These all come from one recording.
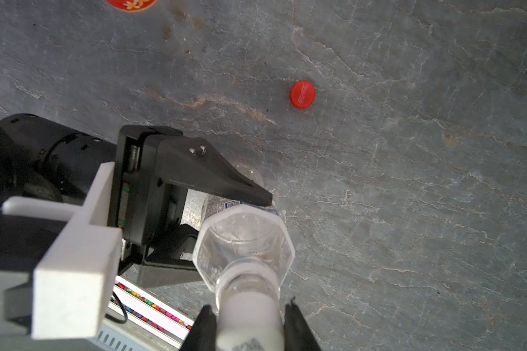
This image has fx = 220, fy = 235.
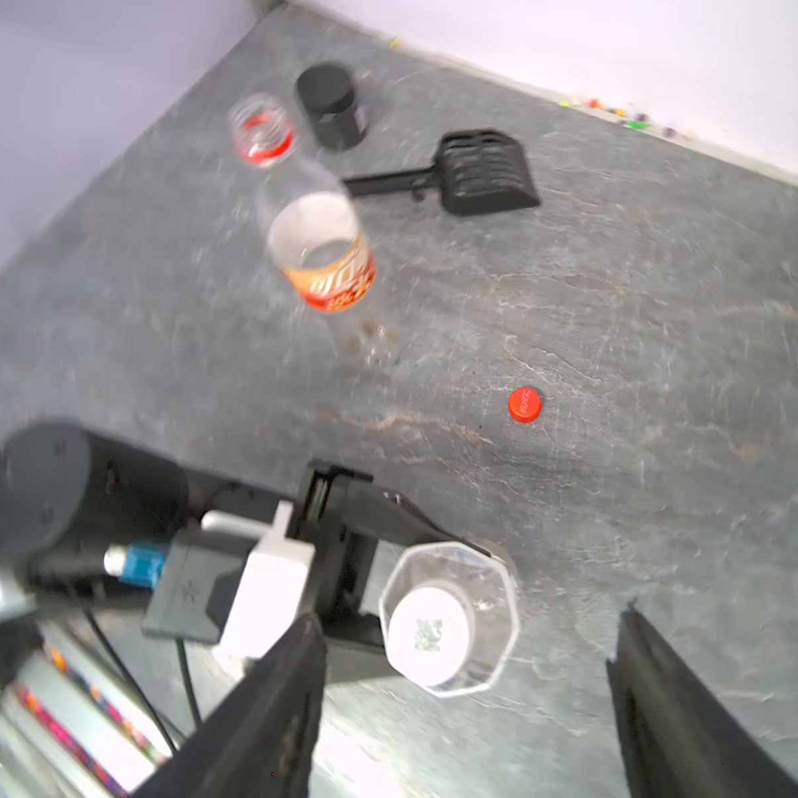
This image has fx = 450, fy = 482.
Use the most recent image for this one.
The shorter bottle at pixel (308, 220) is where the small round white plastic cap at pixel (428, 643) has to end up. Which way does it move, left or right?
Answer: left
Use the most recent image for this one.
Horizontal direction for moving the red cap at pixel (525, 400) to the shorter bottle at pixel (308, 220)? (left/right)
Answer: left
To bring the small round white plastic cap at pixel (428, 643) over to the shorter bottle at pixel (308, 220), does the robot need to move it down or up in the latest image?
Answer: up
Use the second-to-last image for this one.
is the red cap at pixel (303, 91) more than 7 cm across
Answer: no
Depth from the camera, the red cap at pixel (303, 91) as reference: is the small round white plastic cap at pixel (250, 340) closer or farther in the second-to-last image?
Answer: closer
